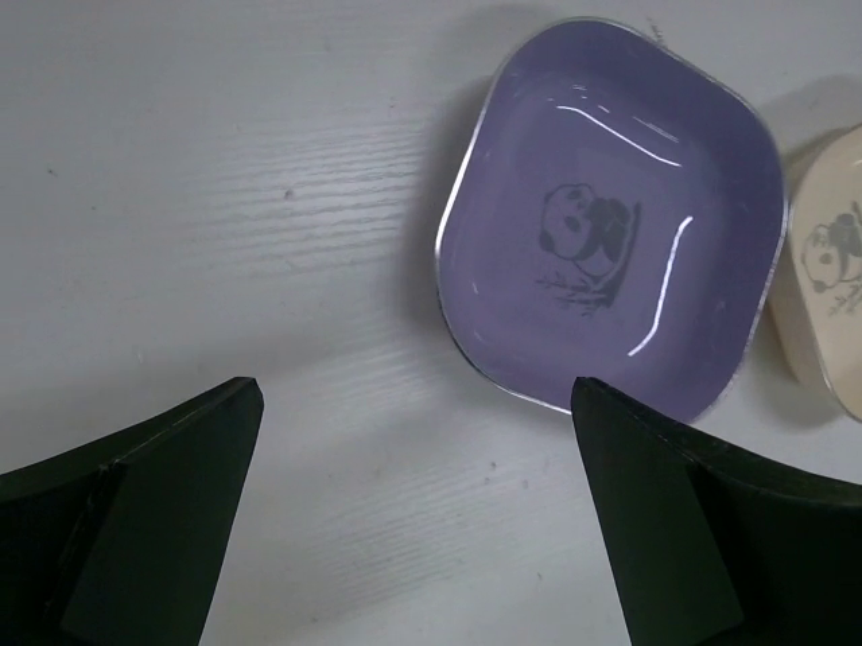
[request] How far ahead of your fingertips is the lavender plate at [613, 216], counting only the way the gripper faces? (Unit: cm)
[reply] The fingertips would draw even with the lavender plate at [613, 216] after a forward move of 10.1 cm.
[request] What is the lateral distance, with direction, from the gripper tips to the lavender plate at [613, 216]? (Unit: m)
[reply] Laterally, the lavender plate at [613, 216] lies away from the gripper tips by 0.084 m right.
